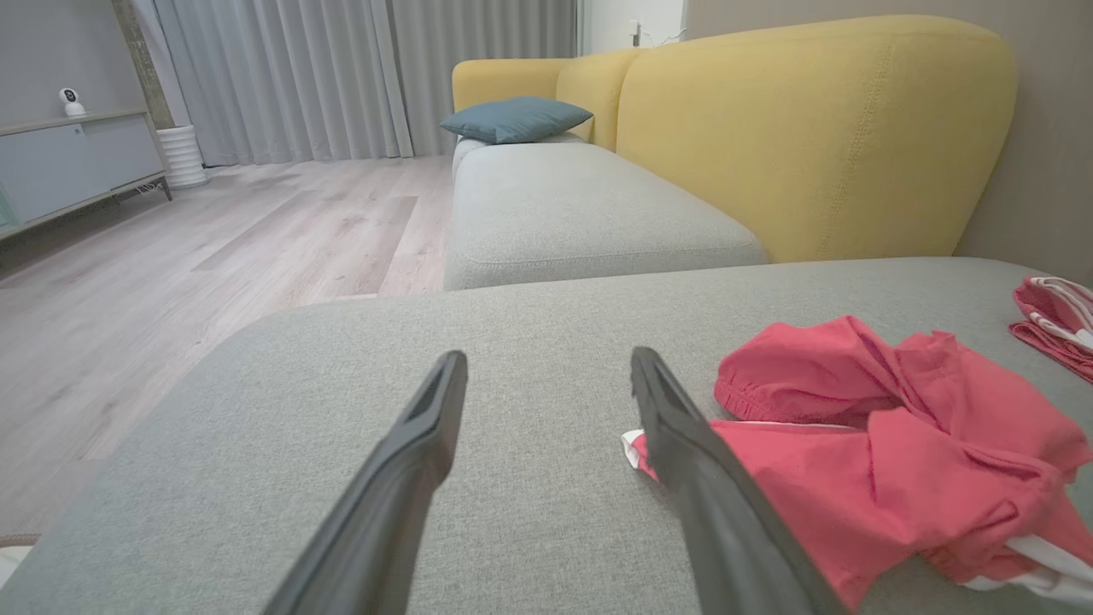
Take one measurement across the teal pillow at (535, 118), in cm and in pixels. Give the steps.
Real size: about 65.1 cm
Endpoints: (441, 125), (591, 114)
Size in the image = sqrt((591 - 441)^2 + (125 - 114)^2) = 150 px
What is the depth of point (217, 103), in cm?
306.9
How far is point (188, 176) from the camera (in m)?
2.587
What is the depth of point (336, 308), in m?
0.465
